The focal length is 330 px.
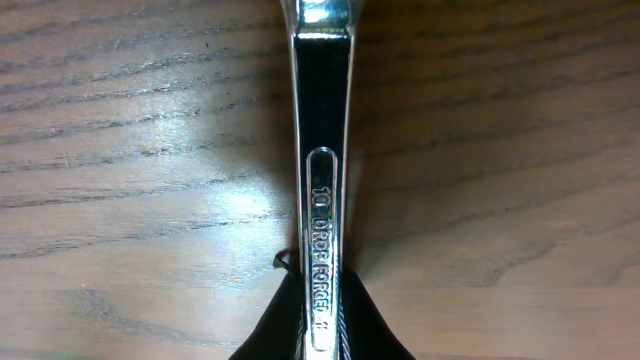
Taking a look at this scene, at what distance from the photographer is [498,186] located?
0.249ft

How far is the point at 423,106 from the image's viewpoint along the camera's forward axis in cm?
6.4

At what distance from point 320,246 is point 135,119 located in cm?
5.0

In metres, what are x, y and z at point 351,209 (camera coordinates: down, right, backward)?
(0.008, 0.008, -0.080)

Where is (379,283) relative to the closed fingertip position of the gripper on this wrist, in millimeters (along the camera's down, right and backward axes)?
(-3, 19, -3)

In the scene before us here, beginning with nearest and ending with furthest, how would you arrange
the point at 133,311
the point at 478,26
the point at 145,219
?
the point at 478,26 < the point at 145,219 < the point at 133,311

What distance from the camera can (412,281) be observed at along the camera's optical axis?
0.10 m

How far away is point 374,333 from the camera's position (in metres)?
0.06

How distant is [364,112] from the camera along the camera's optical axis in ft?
0.21

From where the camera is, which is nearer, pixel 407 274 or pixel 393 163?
pixel 393 163

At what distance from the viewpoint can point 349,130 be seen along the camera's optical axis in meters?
0.07

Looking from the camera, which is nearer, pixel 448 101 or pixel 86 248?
pixel 448 101

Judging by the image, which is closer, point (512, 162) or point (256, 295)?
point (512, 162)

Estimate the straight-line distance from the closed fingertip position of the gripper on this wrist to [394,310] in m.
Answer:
0.03

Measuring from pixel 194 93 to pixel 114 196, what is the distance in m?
0.04

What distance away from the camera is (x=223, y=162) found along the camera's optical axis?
72 mm

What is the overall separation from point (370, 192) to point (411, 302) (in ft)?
0.16

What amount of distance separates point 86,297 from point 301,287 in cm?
7.3

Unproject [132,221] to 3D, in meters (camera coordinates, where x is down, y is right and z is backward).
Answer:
(0.011, -0.047, -0.083)

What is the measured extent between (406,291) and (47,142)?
0.330 ft

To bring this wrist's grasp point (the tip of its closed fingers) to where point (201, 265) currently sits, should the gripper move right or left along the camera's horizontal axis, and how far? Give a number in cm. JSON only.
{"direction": "left", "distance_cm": 3.3}

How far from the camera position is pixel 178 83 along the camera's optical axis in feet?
0.20

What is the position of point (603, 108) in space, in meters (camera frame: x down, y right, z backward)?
(-0.014, 0.057, -0.064)

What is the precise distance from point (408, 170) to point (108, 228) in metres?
0.08

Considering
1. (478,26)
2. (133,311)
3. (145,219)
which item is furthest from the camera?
(133,311)

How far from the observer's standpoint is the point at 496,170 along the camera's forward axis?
0.240 ft

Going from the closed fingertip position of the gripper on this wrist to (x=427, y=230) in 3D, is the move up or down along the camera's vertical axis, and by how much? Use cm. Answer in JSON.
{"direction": "up", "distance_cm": 2.1}
